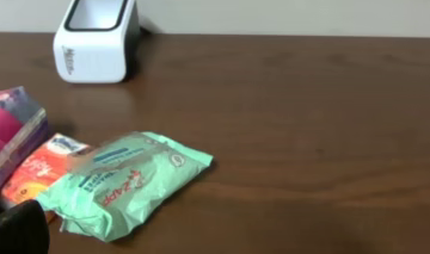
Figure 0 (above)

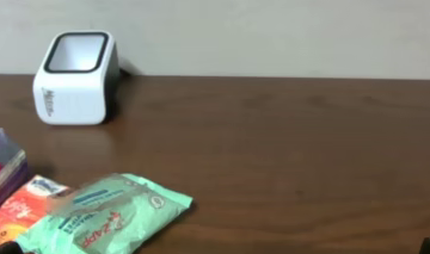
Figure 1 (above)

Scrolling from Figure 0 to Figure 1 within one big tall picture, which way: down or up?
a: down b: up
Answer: b
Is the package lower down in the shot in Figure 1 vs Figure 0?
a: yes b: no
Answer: a
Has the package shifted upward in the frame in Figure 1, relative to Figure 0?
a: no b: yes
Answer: a
